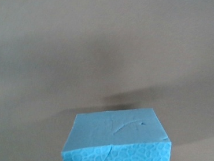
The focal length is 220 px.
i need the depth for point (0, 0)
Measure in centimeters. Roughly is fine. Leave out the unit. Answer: 18
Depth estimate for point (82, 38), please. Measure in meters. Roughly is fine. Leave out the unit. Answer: 0.19
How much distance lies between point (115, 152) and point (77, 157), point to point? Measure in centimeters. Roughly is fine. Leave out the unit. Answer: 2
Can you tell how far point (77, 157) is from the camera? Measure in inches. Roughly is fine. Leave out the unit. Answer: 5
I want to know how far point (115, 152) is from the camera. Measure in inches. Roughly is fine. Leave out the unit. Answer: 5
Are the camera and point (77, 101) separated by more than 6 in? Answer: Yes
